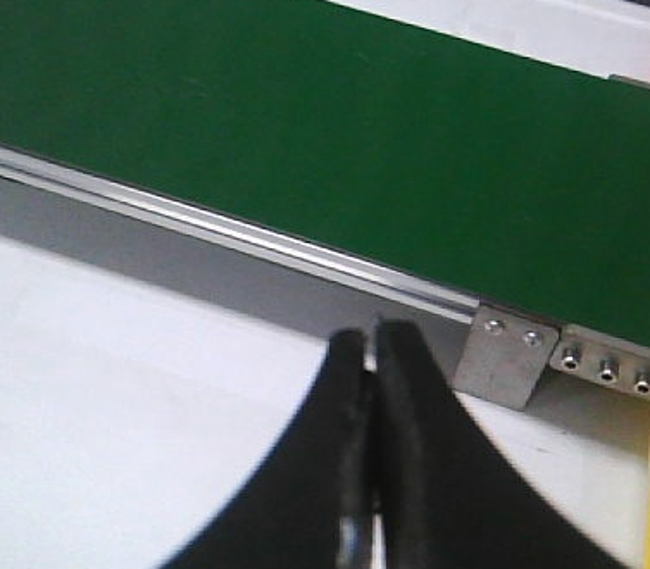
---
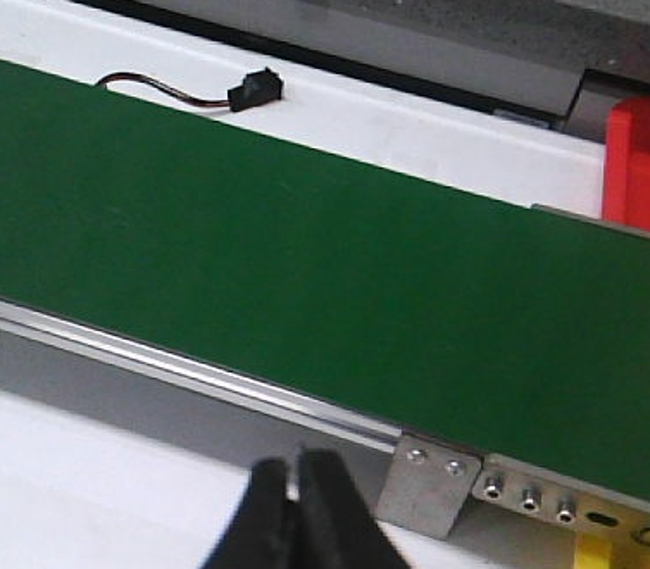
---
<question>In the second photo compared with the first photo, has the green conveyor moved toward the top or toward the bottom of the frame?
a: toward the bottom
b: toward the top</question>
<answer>a</answer>
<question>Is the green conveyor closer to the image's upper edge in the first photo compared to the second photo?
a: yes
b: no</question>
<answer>a</answer>
